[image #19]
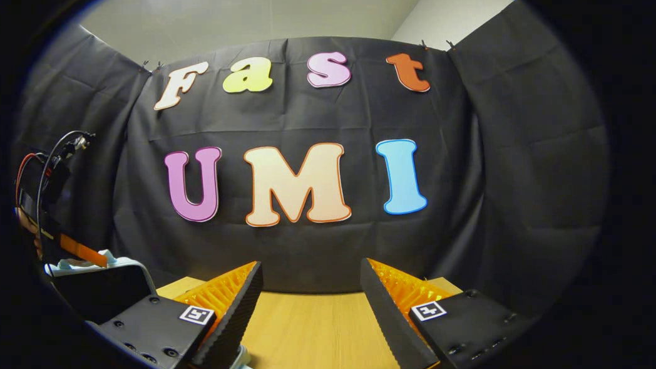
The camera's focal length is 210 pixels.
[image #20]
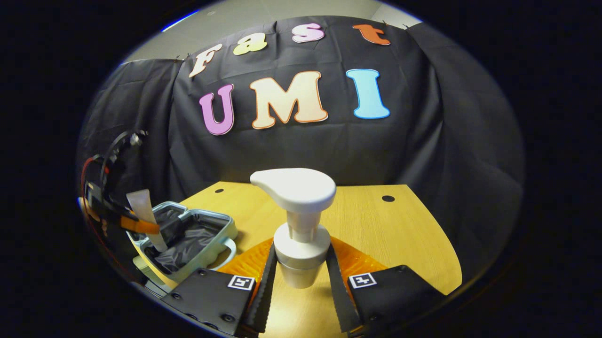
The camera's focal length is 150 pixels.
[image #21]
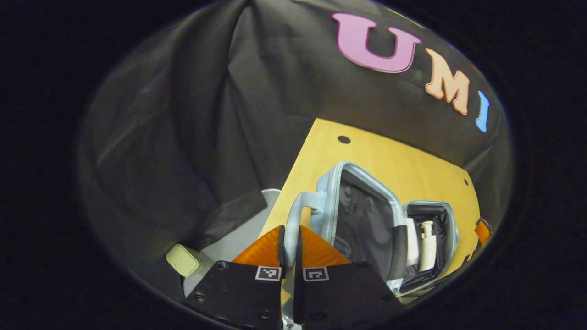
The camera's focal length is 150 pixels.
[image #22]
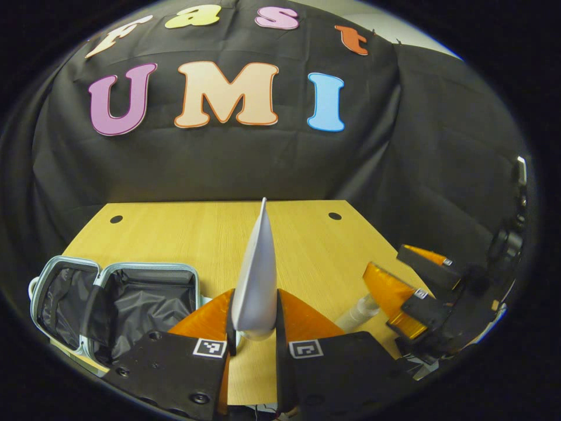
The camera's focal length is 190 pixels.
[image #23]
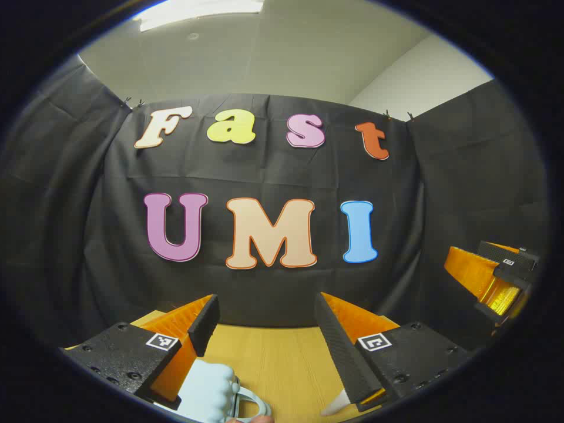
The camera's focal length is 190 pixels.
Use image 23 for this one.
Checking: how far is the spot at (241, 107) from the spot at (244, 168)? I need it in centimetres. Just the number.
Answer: 37.7
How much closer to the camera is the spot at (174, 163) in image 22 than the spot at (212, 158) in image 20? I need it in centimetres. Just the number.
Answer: 30.8
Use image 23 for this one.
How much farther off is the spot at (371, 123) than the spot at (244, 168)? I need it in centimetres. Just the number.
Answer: 10.3
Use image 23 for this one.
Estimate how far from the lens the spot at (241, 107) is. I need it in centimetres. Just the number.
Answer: 74.5
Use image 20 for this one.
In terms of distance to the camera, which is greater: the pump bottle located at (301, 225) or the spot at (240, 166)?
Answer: spot at (240, 166)
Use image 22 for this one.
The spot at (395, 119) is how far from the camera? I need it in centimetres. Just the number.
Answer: 71.2
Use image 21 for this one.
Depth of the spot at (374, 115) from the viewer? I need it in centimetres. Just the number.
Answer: 52.0
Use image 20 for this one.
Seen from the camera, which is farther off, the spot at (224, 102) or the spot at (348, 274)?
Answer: spot at (224, 102)
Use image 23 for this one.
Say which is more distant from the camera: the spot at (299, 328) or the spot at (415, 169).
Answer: spot at (415, 169)
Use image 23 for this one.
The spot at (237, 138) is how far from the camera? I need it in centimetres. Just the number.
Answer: 71.9
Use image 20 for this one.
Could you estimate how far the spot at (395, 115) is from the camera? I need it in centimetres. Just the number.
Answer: 61.6
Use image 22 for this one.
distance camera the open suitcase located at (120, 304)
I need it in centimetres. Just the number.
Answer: 22.7
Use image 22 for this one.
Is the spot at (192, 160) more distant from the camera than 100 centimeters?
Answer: no
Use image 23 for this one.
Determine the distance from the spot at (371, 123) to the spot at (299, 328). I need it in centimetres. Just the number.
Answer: 112.3
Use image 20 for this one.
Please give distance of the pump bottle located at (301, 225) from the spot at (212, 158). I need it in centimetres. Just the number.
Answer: 98.8
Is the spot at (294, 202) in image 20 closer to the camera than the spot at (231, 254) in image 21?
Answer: yes
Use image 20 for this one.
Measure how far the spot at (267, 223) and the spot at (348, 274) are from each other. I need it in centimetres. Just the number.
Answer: 48.1
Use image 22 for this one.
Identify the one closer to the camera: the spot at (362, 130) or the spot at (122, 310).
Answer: spot at (122, 310)
